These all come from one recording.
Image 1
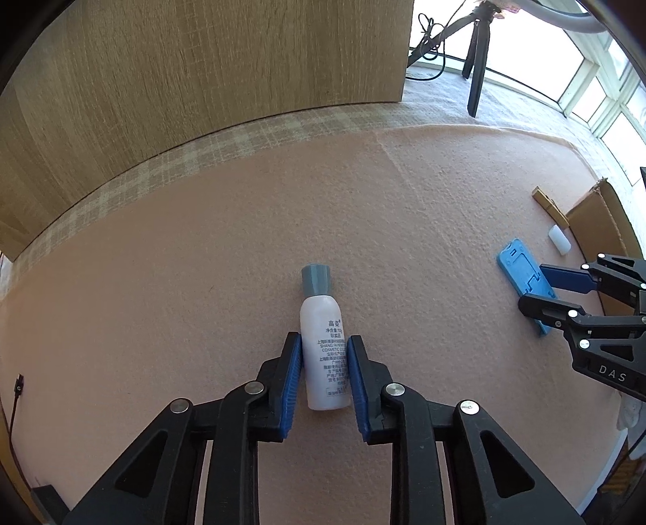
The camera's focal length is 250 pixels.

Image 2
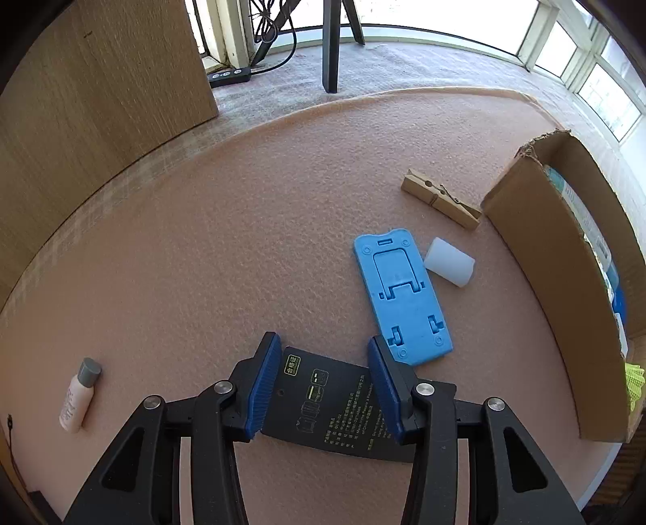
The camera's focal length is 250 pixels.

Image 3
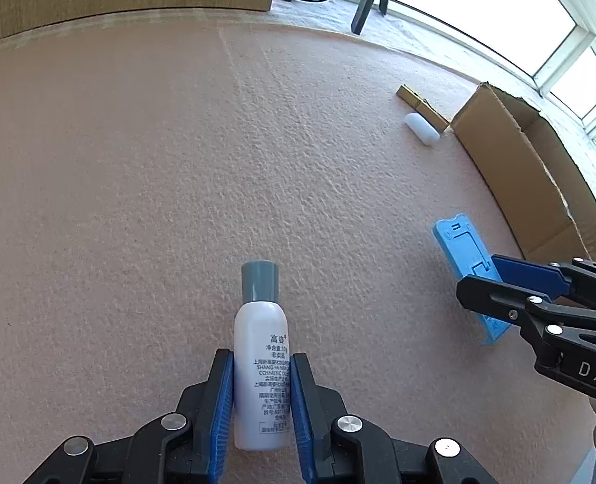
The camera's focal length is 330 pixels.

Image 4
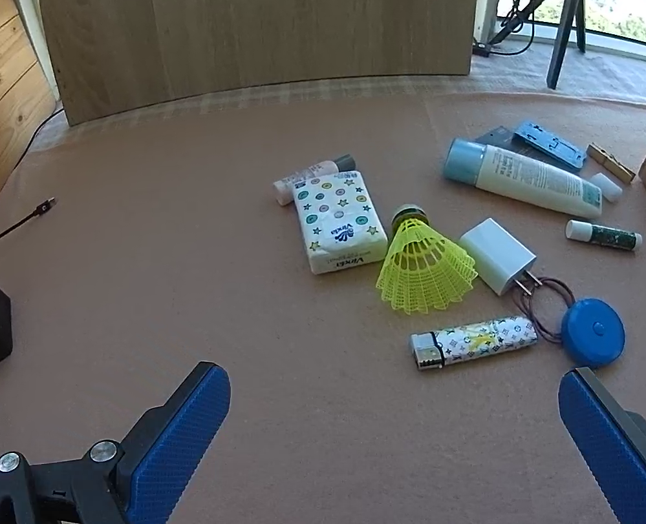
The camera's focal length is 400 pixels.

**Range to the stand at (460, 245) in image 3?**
around 7.0 inches

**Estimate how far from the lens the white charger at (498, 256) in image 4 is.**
around 9.8 inches

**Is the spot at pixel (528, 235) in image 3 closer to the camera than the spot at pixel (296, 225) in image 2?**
no

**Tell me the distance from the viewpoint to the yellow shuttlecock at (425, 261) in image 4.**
around 9.2 inches

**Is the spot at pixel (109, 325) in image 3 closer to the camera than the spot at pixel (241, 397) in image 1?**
no

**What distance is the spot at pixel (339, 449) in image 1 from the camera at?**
around 4.3 inches

